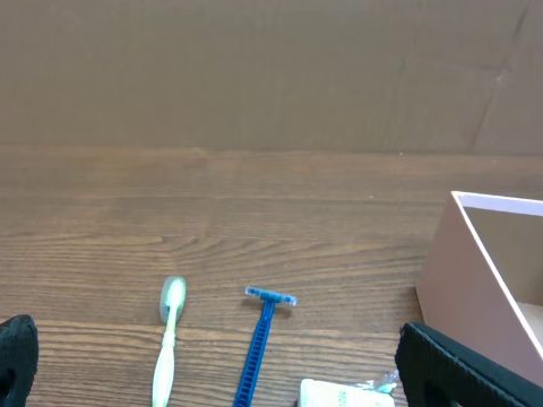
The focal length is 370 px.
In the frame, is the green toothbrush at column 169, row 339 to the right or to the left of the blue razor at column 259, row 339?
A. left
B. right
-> A
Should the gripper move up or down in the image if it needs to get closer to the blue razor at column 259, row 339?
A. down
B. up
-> A
